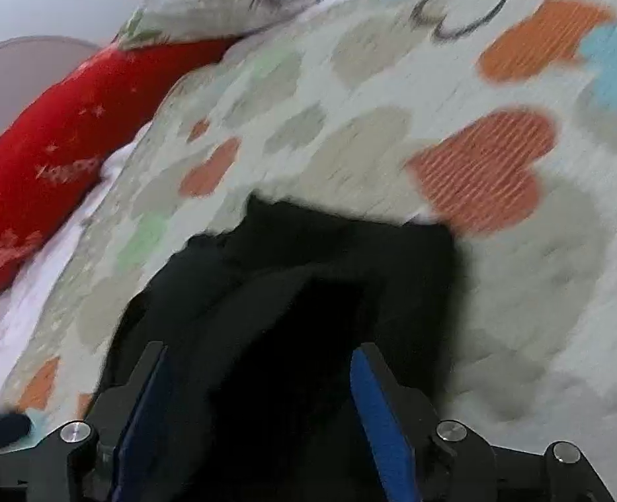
**Question:** Which one is closer to the lens, the spot at pixel column 211, row 253 or the spot at pixel column 467, row 323, in this image? Tell me briefly.
**Answer:** It's the spot at pixel column 467, row 323.

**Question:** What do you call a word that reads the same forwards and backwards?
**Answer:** A palindrome

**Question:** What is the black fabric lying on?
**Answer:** It is lying on a pale cloth cover printed with colourful hearts.

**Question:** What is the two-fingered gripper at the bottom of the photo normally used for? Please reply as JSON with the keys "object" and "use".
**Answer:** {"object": "gripper", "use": "grasping and holding things"}

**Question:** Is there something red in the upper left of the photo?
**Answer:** Yes, there is.

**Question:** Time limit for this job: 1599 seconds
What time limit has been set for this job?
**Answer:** The time limit for this job is 1599 seconds.

